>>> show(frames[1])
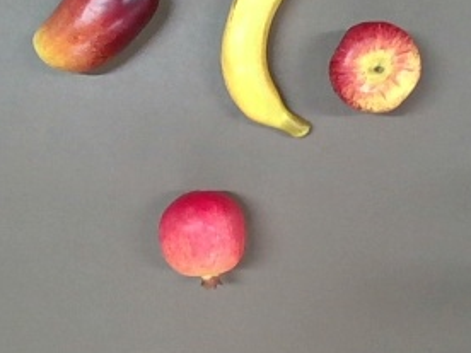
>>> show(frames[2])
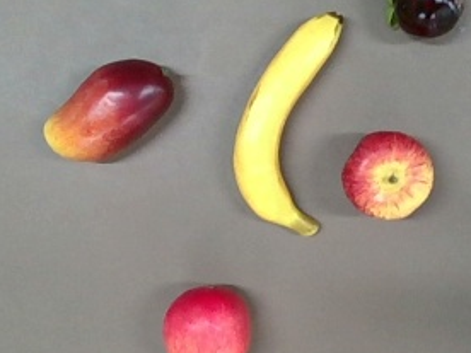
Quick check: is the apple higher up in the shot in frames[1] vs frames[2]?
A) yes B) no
A
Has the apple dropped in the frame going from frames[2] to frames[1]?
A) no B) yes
A
